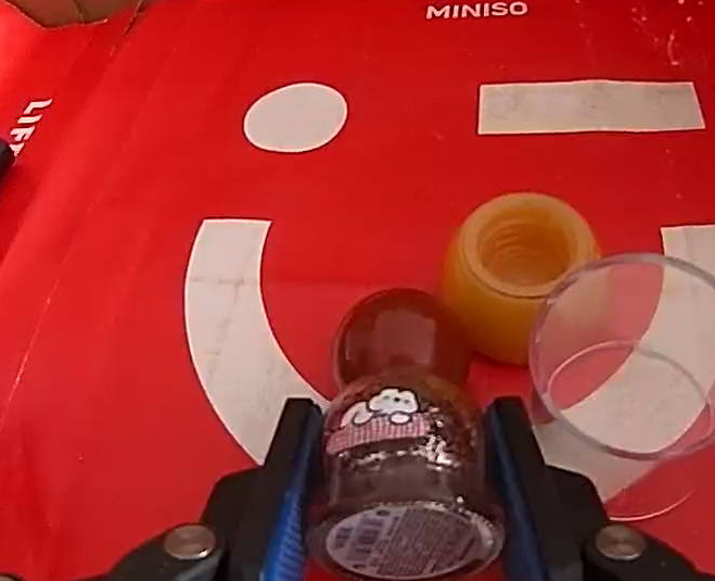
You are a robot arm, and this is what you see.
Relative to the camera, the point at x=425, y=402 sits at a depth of 10.3 centimeters.
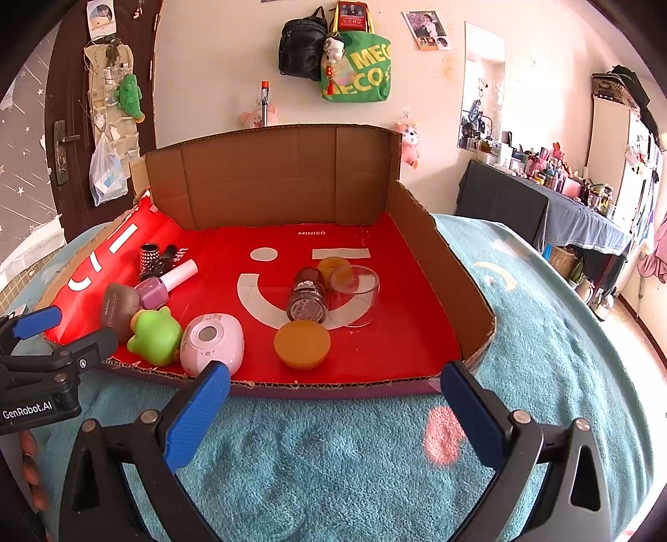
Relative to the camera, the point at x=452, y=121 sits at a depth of 109.2 centimeters.
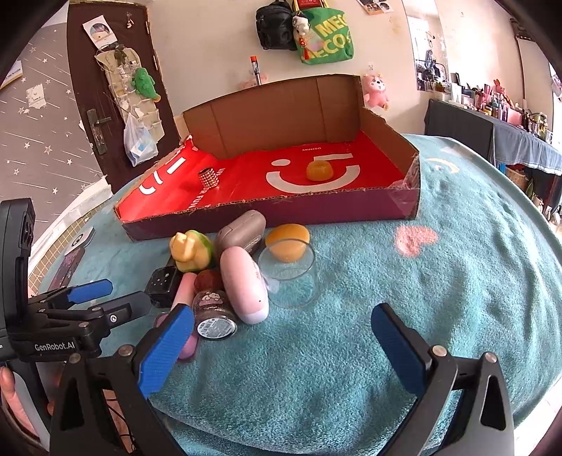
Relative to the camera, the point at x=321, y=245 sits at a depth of 18.9 centimeters.
